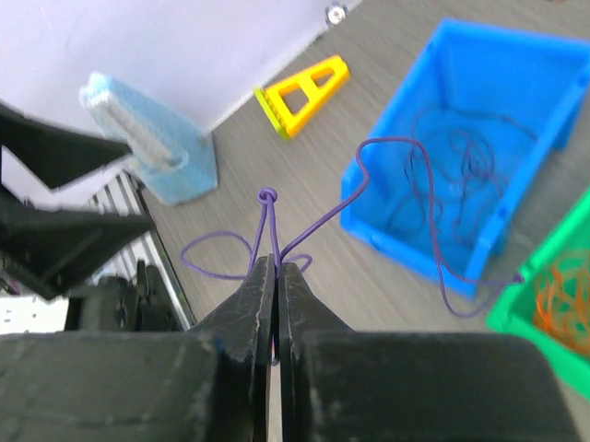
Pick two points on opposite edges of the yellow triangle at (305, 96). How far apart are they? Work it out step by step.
True size ≈ 12.0 cm
Edges: (276, 114), (348, 72)
Size in the image = sqrt((348 - 276)^2 + (114 - 72)^2) = 83 px
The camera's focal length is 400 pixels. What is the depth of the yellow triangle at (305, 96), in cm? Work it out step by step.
Distance = focal length * true size / size in the image = 400 * 12.0 / 83 = 57.8 cm
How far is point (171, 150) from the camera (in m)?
0.556
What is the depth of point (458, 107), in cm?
48.3
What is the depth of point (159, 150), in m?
0.547
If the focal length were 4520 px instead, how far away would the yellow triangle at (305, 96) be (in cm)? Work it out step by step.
Distance = focal length * true size / size in the image = 4520 * 12.0 / 83 = 653.5 cm
